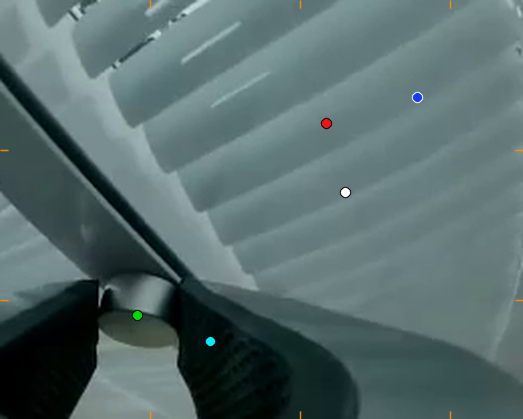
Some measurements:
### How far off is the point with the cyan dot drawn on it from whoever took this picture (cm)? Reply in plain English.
The depth of the point with the cyan dot drawn on it is 9.2 centimeters.

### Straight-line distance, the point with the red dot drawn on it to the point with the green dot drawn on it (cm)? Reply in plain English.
The point with the green dot drawn on it lies at a distance from the point with the red dot drawn on it of about 9.5 centimeters.

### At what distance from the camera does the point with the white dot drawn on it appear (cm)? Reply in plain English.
The point with the white dot drawn on it sits 13.3 centimeters from the camera.

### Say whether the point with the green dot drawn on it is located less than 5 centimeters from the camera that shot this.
No

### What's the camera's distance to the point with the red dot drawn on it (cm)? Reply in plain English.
The point with the red dot drawn on it appears at a camera distance of 11.2 centimeters.

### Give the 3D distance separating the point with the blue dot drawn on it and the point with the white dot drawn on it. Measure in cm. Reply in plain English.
The point with the white dot drawn on it lies at a distance from the point with the blue dot drawn on it of about 4.6 centimeters.

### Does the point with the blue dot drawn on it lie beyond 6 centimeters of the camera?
Yes

